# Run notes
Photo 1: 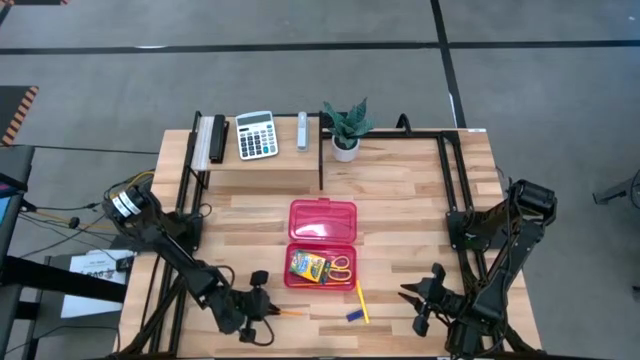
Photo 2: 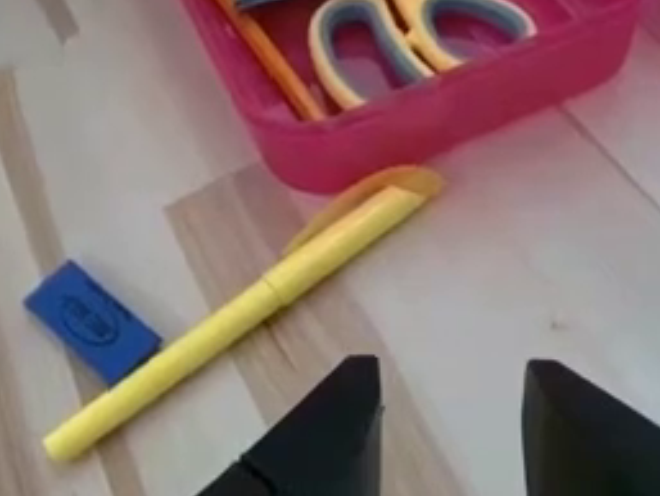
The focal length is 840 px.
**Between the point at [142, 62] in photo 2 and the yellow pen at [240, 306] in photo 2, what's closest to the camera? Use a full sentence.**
Between the yellow pen at [240, 306] in photo 2 and the point at [142, 62] in photo 2, the nearer to the camera turns out to be the yellow pen at [240, 306] in photo 2.

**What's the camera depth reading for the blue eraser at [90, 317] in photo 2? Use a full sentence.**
Seen from the camera, the blue eraser at [90, 317] in photo 2 lies at a depth of 24.9 centimeters.

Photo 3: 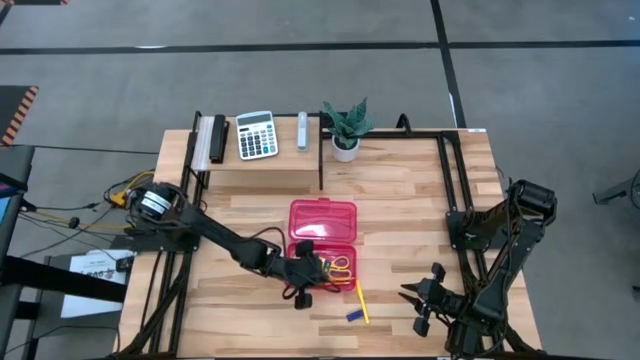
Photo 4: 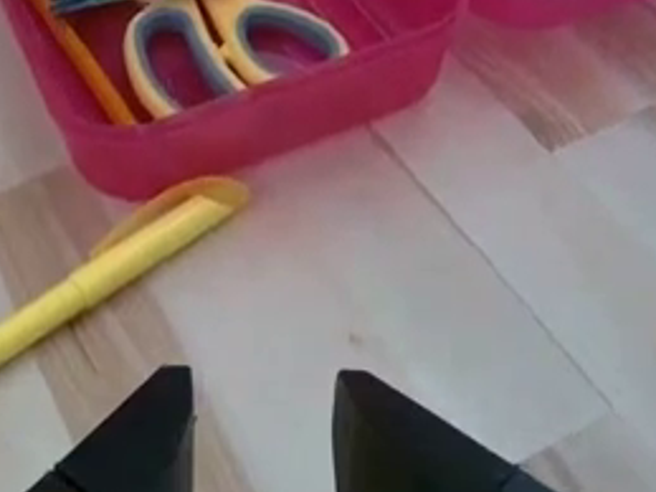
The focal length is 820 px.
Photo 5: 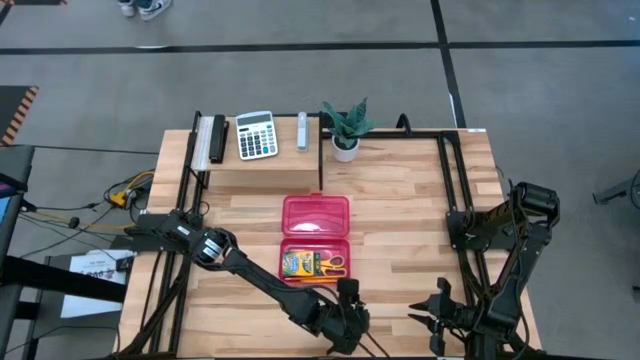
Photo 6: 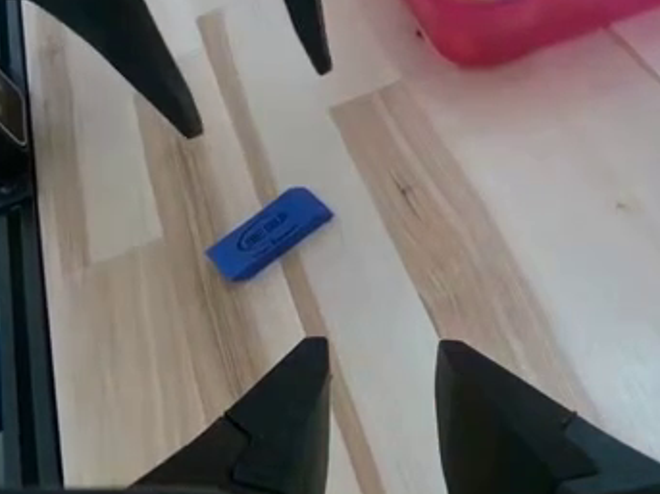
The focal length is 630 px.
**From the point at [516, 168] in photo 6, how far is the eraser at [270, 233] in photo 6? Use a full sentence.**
The actual distance between the point at [516, 168] in photo 6 and the eraser at [270, 233] in photo 6 is close to 10.3 centimeters.

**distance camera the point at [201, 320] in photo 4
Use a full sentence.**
Measured from the camera, the point at [201, 320] in photo 4 is 23.9 centimeters away.

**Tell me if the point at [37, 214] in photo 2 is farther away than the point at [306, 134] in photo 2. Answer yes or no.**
Yes.

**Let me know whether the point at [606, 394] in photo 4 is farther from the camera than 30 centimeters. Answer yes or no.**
No.

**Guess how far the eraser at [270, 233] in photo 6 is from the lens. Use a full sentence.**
The eraser at [270, 233] in photo 6 sits 25.2 centimeters from the camera.

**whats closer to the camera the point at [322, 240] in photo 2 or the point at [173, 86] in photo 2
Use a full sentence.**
Of the point at [322, 240] in photo 2 and the point at [173, 86] in photo 2, the camera is closer to the point at [322, 240] in photo 2.

